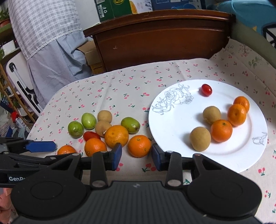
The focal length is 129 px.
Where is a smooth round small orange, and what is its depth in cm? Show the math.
Location: (139, 145)
Edge pixels: (139, 134), (139, 157)
Apparent size = 157 - 134 = 23 px
True size ≈ 3.0 cm
Depth = focal length * true size / apparent size = 129 * 3.0 / 23 = 16.8 cm
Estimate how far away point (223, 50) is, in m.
0.286
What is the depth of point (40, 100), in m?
0.640
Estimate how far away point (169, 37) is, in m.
0.328
